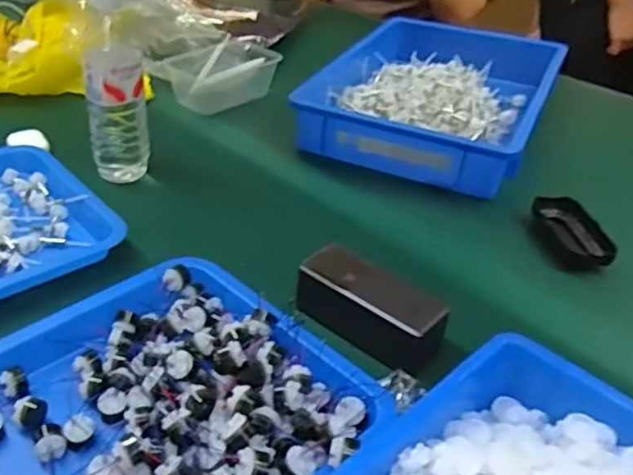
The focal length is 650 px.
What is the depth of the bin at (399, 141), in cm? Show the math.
Endpoints: (294, 90), (525, 150)
True span ≈ 34.0 cm
Span in pixels = sqrt((525 - 294)^2 + (150 - 90)^2) = 239 px
Distance = focal length * true span / span in pixels = 650 * 34.0 / 239 = 92.5 cm
